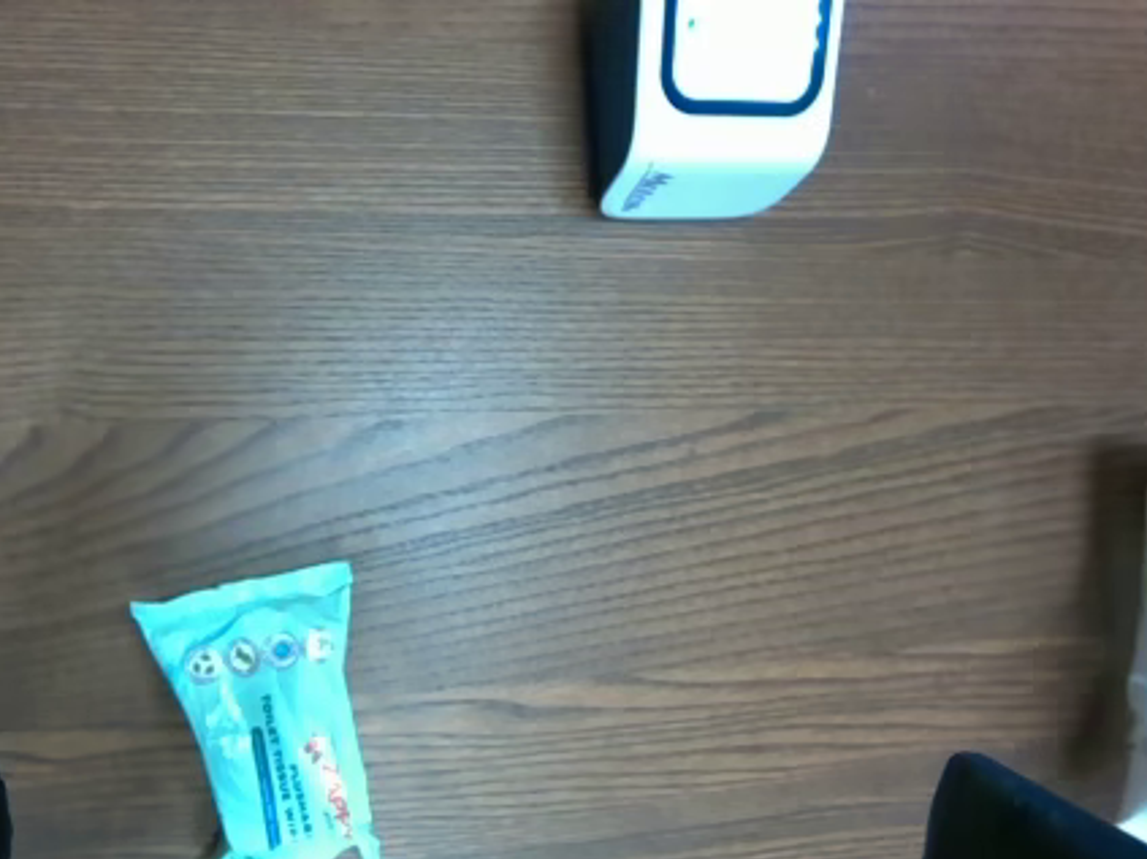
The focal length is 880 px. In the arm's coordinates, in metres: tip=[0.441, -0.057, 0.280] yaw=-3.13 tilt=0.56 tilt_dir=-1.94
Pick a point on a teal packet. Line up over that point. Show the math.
Teal packet: pixel (248, 638)
Going straight down, the gripper lands at: (301, 610)
Offset right in the image ~ -0.021 m
Offset up in the image ~ -0.010 m
Image right, in the arm's axes = (cos(yaw), sin(yaw)) = (cos(-3.13), sin(-3.13)) = (-1.000, -0.012)
Image up, in the arm's axes = (-sin(yaw), cos(yaw)) = (0.012, -1.000)
Move = offset right * image right + offset up * image up = -0.021 * (-1.000, -0.012) + (-0.010) * (0.012, -1.000) = (0.021, 0.010) m
New position = tip + move = (0.441, -0.057) + (0.021, 0.010) = (0.462, -0.047) m
Distance to move = sqrt(0.021**2 + 0.010**2) = 0.023 m
Lined up before moving (within 0.02 m)? 0.023 >= 0.02, so no
